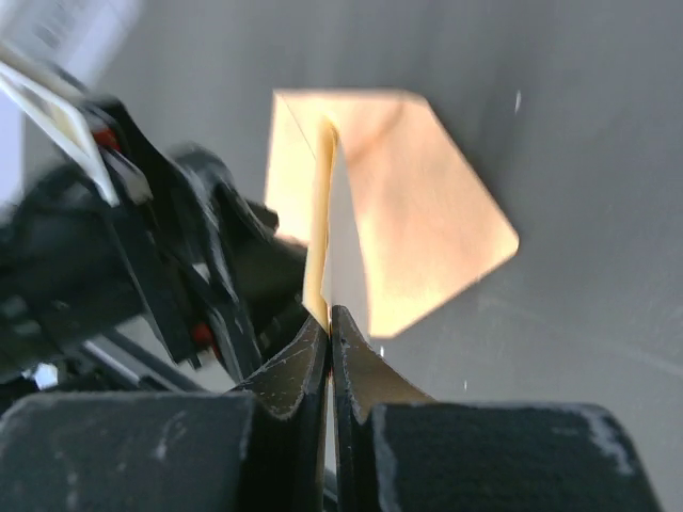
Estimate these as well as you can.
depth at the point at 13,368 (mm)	147
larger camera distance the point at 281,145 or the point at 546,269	point at 281,145
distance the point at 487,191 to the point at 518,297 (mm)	69
